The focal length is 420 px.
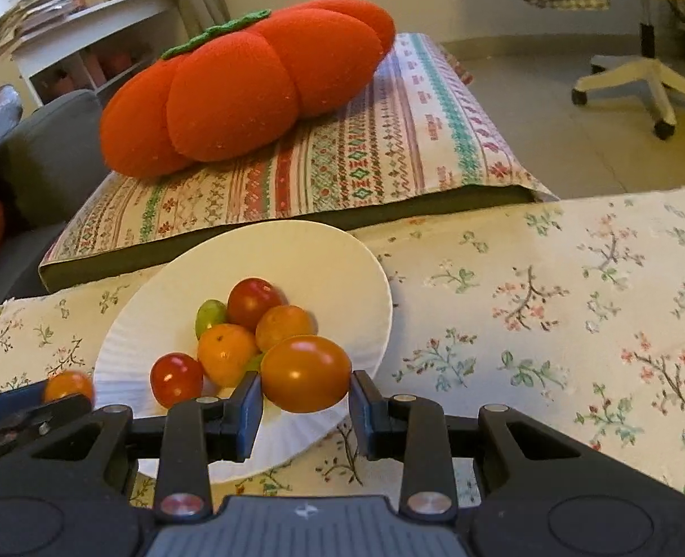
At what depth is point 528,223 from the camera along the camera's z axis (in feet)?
1.011

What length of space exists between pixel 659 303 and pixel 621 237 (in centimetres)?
7.0

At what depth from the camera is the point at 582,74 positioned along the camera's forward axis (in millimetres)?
1258

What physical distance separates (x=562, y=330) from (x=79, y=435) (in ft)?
0.849

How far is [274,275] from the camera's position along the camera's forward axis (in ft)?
1.016

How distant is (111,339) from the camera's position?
10.94 inches

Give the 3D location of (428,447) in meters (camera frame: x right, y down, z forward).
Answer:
(0.017, 0.032, 0.075)

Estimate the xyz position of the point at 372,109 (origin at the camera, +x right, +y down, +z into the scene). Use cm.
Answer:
(3.1, -16.7, 39.3)

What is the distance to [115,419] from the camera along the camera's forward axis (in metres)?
0.078

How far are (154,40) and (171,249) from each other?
176.7 cm

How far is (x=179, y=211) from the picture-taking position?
0.383 meters

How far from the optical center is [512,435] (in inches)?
3.00

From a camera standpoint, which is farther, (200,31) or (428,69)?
(200,31)

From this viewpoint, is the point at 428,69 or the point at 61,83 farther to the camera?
the point at 61,83

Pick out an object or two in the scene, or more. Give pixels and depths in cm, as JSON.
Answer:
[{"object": "white paper plate", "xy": [341, 262], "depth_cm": 28.2}]

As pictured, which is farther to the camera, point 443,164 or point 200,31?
point 200,31

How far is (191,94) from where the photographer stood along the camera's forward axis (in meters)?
0.327

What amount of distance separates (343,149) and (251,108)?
87 mm
